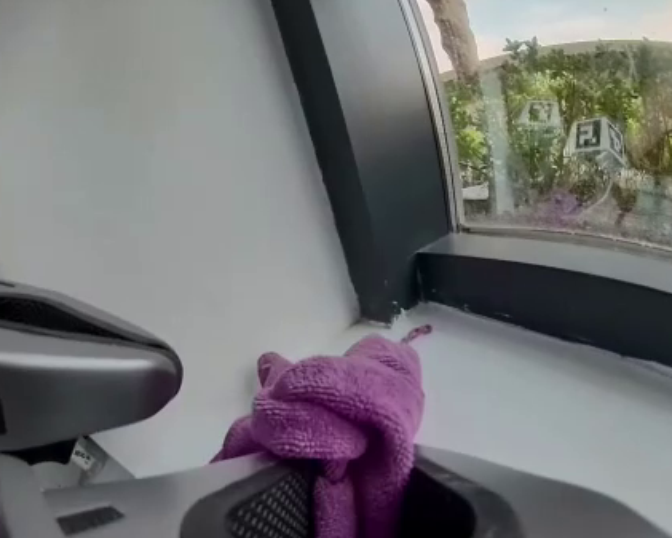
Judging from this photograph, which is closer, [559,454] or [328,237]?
[559,454]

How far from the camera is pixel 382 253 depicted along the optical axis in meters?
0.195

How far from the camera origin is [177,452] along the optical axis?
14.0 centimetres

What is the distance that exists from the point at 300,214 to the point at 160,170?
10.5 cm

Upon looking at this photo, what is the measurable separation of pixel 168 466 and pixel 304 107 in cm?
30.9

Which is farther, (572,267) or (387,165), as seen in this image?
(387,165)

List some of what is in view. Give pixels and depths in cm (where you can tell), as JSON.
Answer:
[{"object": "cloth", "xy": [336, 431], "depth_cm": 6.5}, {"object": "window glass", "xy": [647, 146]}]

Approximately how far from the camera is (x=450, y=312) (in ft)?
0.655

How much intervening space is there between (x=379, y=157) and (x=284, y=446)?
7.59 inches

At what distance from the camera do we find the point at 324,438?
64 mm

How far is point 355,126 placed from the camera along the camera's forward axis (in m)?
0.168

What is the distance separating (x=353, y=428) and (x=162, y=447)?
17.9cm

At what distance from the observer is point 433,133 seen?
0.219 metres

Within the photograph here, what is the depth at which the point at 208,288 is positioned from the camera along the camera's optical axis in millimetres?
162

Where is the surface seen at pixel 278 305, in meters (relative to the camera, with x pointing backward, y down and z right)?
(-0.193, 0.029, -0.047)

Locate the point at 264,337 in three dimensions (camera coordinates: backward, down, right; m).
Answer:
(-0.187, 0.054, -0.059)

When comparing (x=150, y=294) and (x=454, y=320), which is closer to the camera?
(x=150, y=294)

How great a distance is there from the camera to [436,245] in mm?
223
